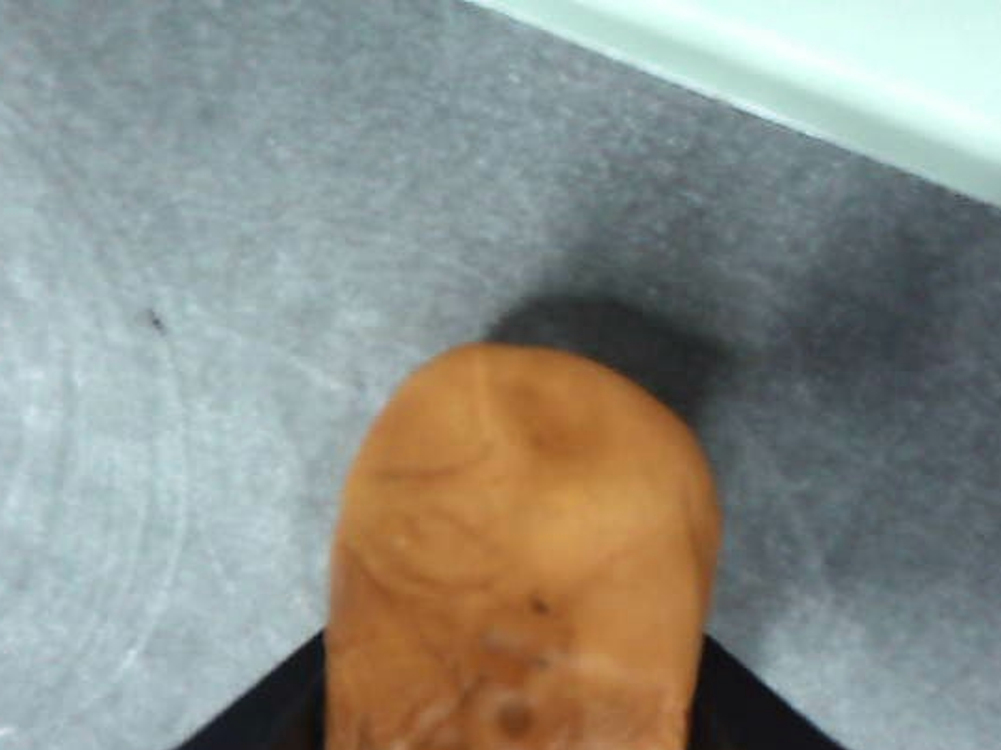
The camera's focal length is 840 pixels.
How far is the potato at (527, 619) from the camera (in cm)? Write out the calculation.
Real size ≈ 4.2 cm
Edges: (330, 615), (705, 623)
Apparent size = √((705 − 330)² + (623 − 615)²) = 375 px
Distance from the camera = focal length × real size ÷ apparent size = 840 × 4.2 ÷ 375 = 9.4 cm
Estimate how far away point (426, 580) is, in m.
0.09
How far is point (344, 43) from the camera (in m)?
0.13
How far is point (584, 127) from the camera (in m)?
0.12
